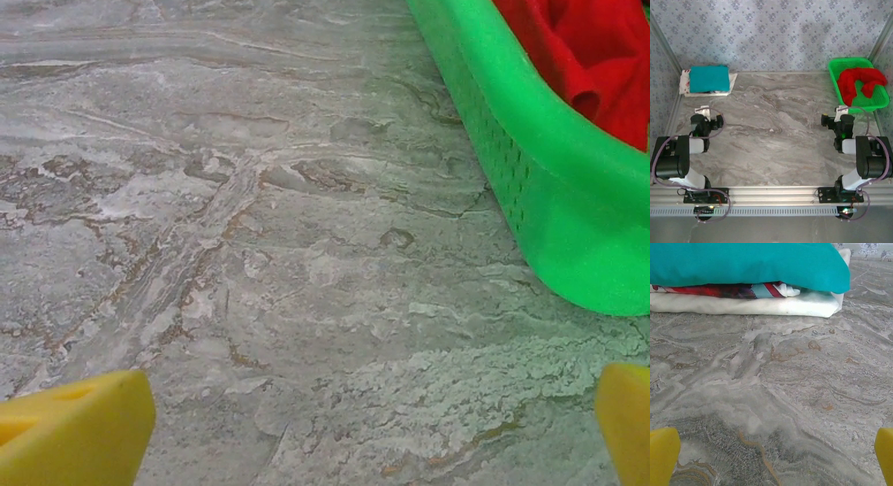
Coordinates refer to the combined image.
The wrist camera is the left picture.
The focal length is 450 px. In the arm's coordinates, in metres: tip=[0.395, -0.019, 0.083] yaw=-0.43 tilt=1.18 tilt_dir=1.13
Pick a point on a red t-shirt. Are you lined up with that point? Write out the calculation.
Red t-shirt: at (576, 26)
Spot straight below the gripper: (374, 470)
Gap right in the image ≈ 0.099 m
Gap up in the image ≈ 0.171 m
Image right, in the arm's axes = (cos(yaw), sin(yaw)) = (cos(-0.43), sin(-0.43)) = (0.909, -0.417)
Image up, in the arm's axes = (-sin(yaw), cos(yaw)) = (0.417, 0.909)
Move = gap right · image right + gap up · image up = 0.099 · (0.909, -0.417) + 0.171 · (0.417, 0.909) = (0.161, 0.114) m
Goal = tip + move = (0.395, -0.019) + (0.161, 0.114) = (0.556, 0.095) m
Length of the move = √(0.161² + 0.114²) = 0.197 m
Lined up (within 0.02 m)? 0.197 ≥ 0.02, so no
